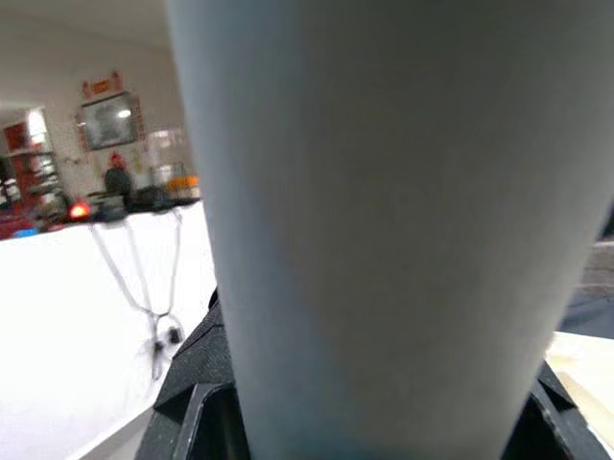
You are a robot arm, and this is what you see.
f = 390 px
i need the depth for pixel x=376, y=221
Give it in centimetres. Estimated at 5 centimetres.
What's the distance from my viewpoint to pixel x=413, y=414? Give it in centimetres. It's roughly 5 centimetres from the lens.
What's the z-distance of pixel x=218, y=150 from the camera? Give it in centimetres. The camera is 5 centimetres from pixel x=218, y=150.
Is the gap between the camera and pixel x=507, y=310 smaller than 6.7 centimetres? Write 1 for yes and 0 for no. 1
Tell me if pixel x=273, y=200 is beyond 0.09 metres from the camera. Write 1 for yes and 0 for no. 0
